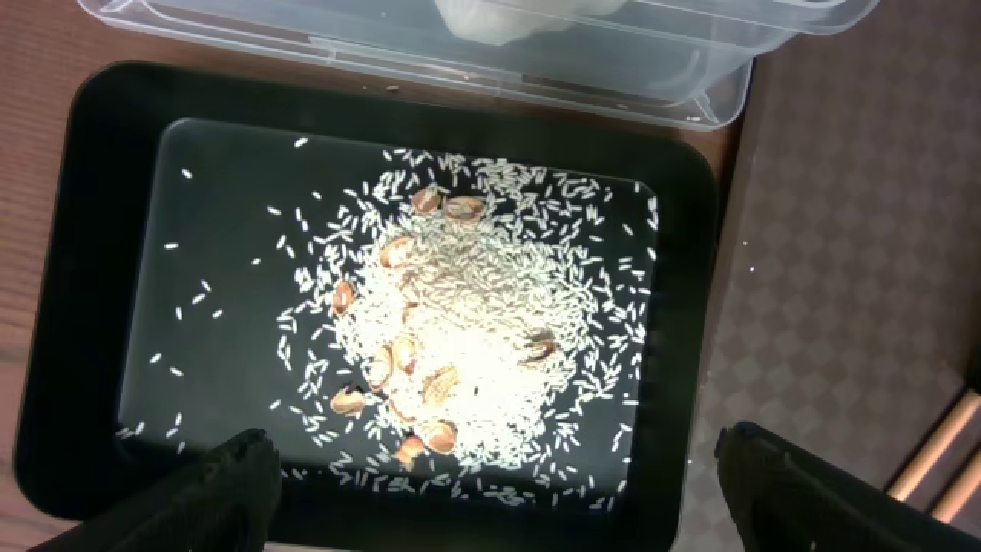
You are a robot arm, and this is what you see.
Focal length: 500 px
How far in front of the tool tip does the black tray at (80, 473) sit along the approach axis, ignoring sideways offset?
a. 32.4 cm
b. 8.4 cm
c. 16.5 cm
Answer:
b
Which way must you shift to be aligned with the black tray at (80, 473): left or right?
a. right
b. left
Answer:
b
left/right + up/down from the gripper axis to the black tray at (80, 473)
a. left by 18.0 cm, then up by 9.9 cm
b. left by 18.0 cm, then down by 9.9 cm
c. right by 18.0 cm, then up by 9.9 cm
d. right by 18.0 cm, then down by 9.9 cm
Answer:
b
